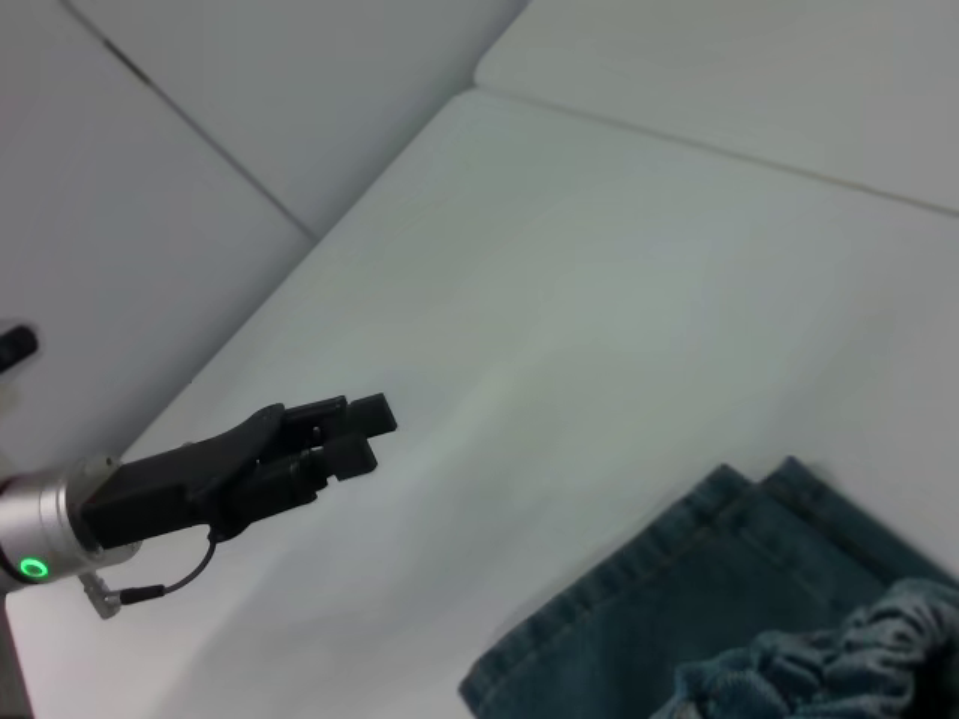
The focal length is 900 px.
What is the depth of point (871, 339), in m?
0.438
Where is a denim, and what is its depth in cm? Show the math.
Location: (743, 560)
Edges: (462, 692), (860, 511)
Size in the image = √((860 - 462)² + (692 - 511)²) = 437 px
Actual size ≈ 19.2 cm
Depth = focal length · actual size / size in the image = 900 · 19.2 / 437 = 39.5 cm
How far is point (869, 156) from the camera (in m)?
0.502
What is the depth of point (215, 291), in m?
0.783
